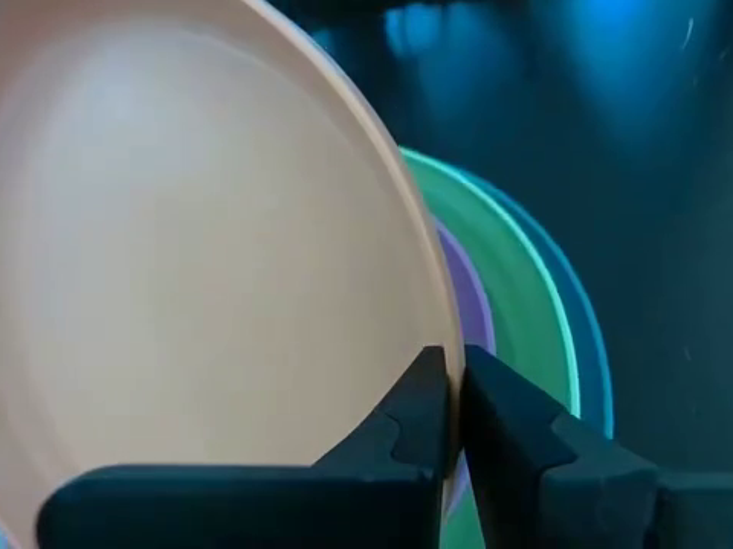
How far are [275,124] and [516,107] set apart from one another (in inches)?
8.98

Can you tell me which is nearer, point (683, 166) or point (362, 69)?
point (683, 166)

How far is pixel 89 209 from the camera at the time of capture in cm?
15.5

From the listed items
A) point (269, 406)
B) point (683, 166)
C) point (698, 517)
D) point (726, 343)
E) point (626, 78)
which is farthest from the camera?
point (626, 78)

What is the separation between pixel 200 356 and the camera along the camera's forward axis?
150 millimetres

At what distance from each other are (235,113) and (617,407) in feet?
0.568

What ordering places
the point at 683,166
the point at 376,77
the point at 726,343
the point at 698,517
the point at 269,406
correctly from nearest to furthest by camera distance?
the point at 698,517
the point at 269,406
the point at 726,343
the point at 683,166
the point at 376,77

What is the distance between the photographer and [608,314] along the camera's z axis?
0.212 meters

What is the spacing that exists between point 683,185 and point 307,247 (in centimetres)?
21.5

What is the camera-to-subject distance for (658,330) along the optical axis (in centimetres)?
20.2

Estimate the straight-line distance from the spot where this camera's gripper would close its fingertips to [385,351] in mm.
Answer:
16

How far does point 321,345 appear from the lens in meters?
0.129

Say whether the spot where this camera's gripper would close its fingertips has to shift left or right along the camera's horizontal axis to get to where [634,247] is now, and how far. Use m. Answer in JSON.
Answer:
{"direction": "right", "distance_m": 0.111}

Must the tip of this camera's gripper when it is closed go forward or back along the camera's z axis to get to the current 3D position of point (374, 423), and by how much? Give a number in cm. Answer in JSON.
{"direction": "back", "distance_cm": 3.9}

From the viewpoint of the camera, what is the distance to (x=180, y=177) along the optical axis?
0.462ft

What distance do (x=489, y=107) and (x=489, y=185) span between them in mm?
70

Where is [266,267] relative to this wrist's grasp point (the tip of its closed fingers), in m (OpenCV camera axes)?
(-0.045, -0.022, 0.027)

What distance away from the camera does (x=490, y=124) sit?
30.2cm

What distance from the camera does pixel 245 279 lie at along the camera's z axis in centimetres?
13.9

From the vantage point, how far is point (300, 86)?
0.116m

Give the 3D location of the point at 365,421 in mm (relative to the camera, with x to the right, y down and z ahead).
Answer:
(0, 21, 70)

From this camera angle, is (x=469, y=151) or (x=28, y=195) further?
(x=469, y=151)

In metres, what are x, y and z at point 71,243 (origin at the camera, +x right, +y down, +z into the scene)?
(-0.091, -0.010, 0.159)

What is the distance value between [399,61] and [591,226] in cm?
20.2

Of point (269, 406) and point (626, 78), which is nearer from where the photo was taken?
point (269, 406)

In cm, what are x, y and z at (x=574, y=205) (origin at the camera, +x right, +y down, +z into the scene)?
(10.9, -3.6, 25.1)
